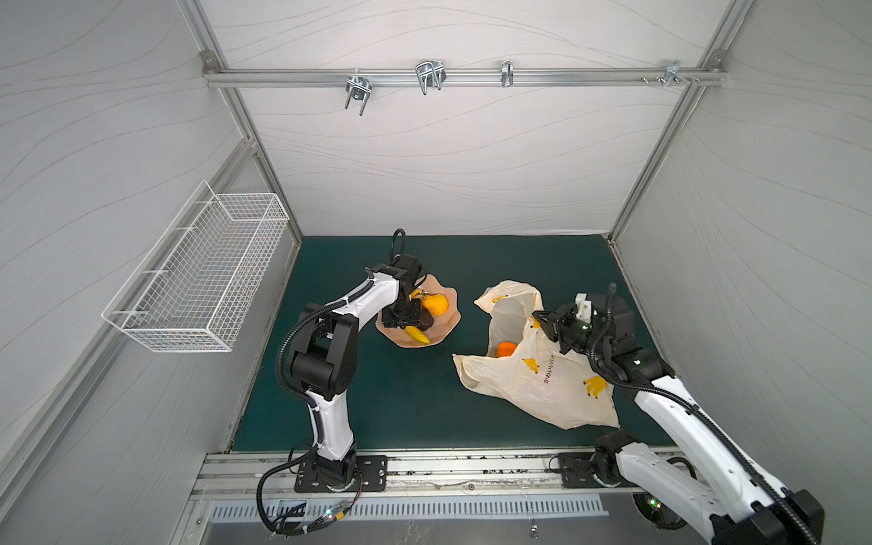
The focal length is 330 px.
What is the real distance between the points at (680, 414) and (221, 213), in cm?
99.5
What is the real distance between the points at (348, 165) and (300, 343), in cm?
69.2
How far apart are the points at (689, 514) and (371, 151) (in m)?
1.065
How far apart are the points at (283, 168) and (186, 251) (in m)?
0.462
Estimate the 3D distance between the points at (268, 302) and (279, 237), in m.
0.405
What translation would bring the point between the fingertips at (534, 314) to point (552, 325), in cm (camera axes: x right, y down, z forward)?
1.1, 0.7, -9.9
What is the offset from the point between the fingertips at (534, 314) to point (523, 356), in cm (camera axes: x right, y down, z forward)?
-4.1, 8.0, -6.5
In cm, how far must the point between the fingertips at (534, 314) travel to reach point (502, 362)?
14.7
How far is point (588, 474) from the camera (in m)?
0.747
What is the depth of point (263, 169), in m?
1.017
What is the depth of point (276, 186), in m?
1.075
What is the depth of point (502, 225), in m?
1.252
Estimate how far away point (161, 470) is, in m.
0.651
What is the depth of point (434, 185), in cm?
111.1
